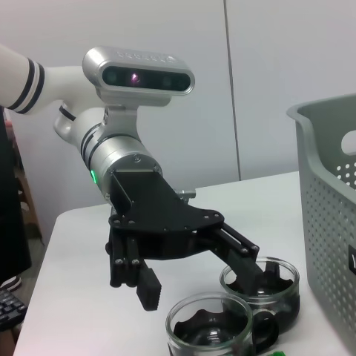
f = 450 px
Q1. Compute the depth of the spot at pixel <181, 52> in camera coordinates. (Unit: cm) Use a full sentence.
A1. Seen from the camera, the spot at pixel <181, 52> lies at a depth of 76.8 centimeters.

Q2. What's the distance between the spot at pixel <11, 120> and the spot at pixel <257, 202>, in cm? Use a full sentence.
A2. The spot at pixel <11, 120> and the spot at pixel <257, 202> sit about 45.1 centimeters from each other.

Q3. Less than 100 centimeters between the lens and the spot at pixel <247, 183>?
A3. yes

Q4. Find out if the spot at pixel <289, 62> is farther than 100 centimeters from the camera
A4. no

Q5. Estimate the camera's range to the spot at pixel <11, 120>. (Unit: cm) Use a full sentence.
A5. The spot at pixel <11, 120> sits 80.2 centimeters from the camera.

